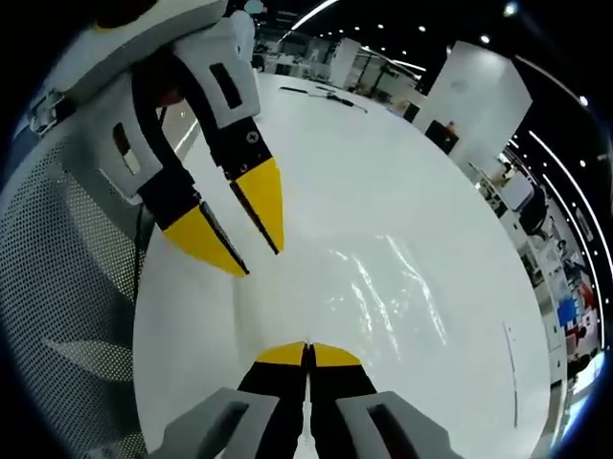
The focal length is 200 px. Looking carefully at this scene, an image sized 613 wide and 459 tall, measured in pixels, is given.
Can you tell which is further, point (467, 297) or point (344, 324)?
point (467, 297)

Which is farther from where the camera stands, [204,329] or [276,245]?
[204,329]

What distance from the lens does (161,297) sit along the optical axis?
0.467 feet

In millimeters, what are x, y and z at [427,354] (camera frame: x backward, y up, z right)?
(-181, -131, 141)

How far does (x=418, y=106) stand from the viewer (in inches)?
78.85

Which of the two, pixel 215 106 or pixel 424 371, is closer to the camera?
pixel 215 106

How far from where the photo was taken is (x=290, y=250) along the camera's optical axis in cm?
21.5

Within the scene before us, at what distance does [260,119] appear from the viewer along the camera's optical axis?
1.323 feet

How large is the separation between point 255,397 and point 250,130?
105 mm

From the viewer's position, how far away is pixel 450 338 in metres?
0.202

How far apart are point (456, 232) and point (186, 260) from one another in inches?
19.50

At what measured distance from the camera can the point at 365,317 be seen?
7.56 inches

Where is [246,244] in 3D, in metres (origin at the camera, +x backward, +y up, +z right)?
(-0.203, -0.001, -0.063)

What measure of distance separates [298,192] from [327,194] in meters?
0.045

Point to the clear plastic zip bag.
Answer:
(383, 296)

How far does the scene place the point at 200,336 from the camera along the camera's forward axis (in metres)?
0.138

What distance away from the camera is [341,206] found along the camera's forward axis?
285 mm

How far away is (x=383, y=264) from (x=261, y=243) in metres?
0.150
